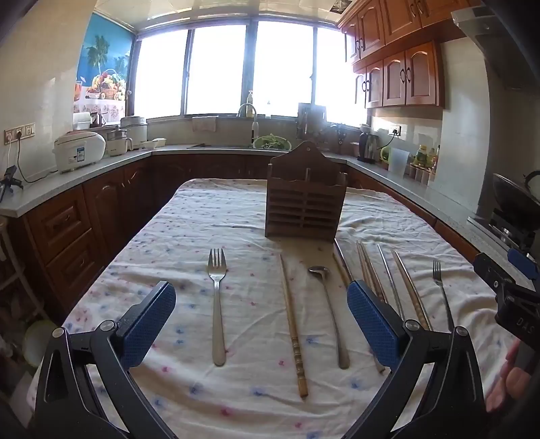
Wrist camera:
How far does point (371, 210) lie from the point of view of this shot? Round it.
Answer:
~23 in
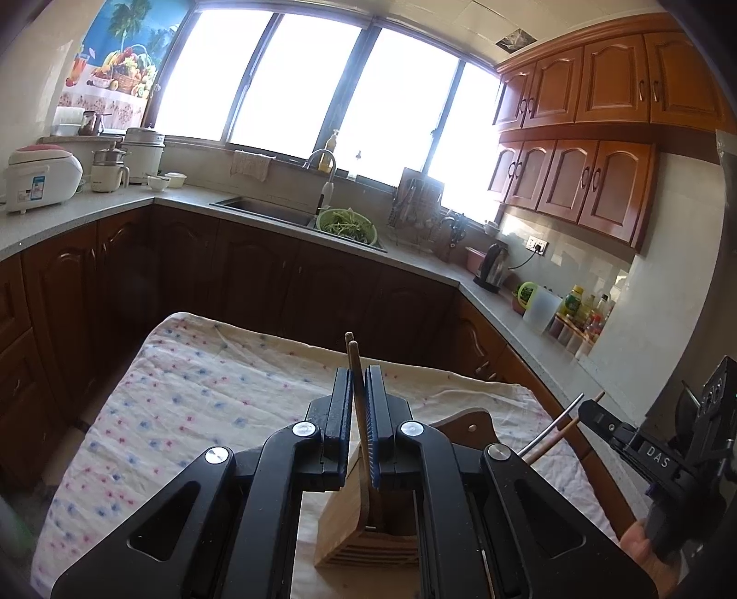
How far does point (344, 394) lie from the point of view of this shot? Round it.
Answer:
~4 in
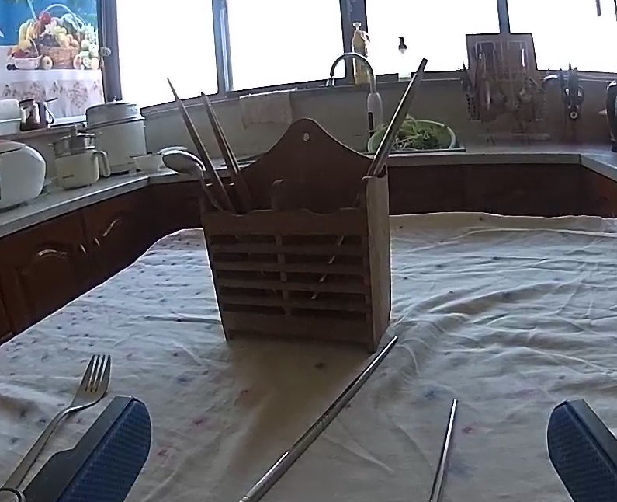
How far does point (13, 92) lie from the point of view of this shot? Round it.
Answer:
~67 in
